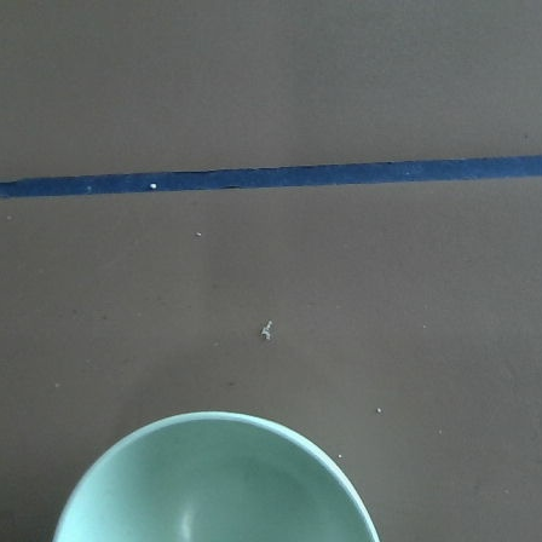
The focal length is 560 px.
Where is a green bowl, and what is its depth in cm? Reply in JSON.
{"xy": [207, 495], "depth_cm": 26.0}
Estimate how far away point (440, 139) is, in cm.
26.7
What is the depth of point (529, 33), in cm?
26.4
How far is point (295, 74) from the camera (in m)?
0.277
